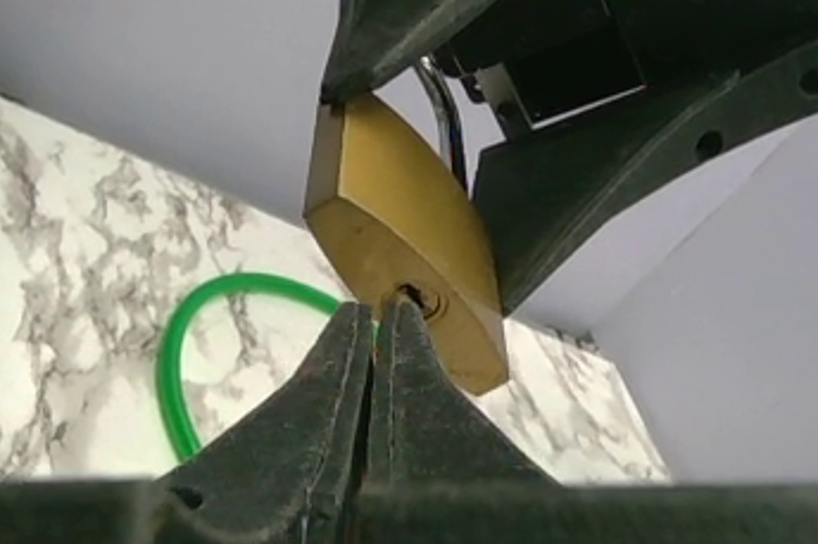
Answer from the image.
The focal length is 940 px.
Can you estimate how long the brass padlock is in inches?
2.5 inches

